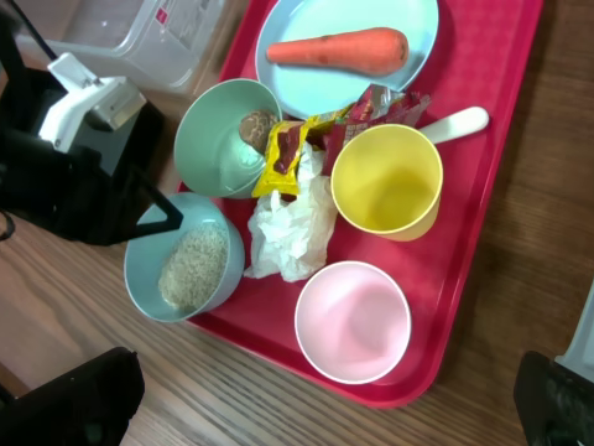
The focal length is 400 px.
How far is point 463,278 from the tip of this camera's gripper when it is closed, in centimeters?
23.3

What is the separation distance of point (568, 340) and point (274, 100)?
12.13 inches

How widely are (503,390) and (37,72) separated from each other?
65.5 centimetres

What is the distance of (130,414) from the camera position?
0.10 metres

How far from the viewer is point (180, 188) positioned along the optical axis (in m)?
0.44

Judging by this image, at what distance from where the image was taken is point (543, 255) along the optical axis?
29.0 cm

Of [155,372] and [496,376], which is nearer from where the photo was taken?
[496,376]

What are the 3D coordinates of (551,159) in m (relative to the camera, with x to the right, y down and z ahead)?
(0.202, -0.051, 0.303)

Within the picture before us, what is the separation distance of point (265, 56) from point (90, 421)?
41.0 cm

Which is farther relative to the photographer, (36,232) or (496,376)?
(36,232)

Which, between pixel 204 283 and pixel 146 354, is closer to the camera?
pixel 204 283

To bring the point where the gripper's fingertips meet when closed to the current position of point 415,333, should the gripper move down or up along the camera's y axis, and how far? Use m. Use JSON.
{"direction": "down", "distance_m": 0.053}

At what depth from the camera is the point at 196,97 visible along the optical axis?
0.48 meters

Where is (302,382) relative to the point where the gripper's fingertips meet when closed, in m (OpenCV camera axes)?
(-0.001, 0.102, 0.251)

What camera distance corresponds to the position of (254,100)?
401 mm

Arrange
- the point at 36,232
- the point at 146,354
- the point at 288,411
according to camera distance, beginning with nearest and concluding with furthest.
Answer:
the point at 288,411, the point at 146,354, the point at 36,232

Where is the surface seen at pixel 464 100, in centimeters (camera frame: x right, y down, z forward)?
(14.7, -10.7, 34.0)

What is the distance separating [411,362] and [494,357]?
0.201 feet

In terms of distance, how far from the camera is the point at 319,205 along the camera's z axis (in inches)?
12.41

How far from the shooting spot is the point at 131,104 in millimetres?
341

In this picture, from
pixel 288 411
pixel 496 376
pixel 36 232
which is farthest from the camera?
pixel 36 232

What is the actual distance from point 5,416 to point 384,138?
0.839ft

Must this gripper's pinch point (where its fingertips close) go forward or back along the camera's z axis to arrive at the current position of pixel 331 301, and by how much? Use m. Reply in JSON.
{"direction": "forward", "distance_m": 0.208}

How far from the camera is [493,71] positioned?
33.6 cm

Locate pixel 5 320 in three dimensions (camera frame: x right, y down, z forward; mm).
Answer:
(-360, 121, 520)

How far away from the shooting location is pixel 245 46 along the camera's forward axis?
454 millimetres

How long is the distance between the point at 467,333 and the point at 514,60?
0.23 metres
